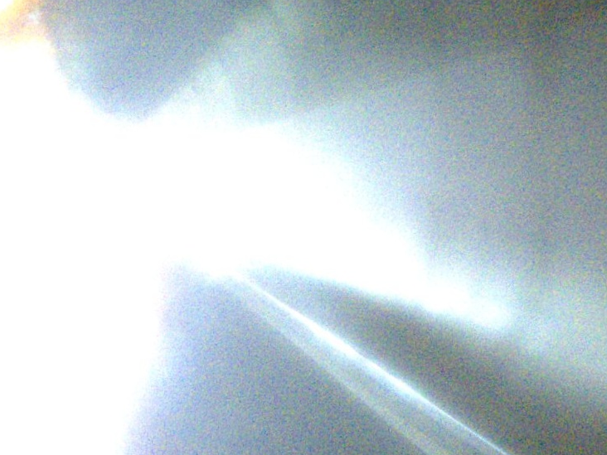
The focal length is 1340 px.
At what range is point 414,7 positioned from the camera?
15.6 metres

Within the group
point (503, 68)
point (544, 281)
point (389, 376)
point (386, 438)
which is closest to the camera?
point (386, 438)

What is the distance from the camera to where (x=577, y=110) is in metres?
10.6

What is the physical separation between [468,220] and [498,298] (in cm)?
159

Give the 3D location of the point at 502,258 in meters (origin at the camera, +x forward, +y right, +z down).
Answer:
(12.61, 1.81, 0.26)

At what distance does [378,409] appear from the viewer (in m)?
9.27

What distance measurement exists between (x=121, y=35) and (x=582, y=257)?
24576 mm

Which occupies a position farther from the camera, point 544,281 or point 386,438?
point 544,281

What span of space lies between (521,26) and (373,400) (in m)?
3.75

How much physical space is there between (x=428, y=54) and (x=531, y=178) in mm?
3944

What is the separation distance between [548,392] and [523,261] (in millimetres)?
3107

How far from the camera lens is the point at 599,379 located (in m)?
9.23

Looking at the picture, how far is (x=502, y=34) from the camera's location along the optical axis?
40.4 ft

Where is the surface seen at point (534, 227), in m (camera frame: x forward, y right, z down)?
(11.67, 1.93, -0.01)

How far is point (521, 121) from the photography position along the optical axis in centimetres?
1212

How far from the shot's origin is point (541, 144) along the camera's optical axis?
11955 millimetres

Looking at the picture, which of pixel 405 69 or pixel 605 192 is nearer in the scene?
pixel 605 192

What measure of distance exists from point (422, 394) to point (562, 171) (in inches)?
116

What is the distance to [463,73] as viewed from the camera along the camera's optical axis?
14.0 m

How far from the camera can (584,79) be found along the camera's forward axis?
10399 mm

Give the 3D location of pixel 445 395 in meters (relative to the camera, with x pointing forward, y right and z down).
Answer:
(9.15, 0.93, 1.06)

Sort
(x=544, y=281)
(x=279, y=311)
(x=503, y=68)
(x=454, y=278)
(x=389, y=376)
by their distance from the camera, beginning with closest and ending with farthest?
(x=389, y=376) < (x=544, y=281) < (x=503, y=68) < (x=454, y=278) < (x=279, y=311)

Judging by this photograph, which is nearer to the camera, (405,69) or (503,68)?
(503,68)
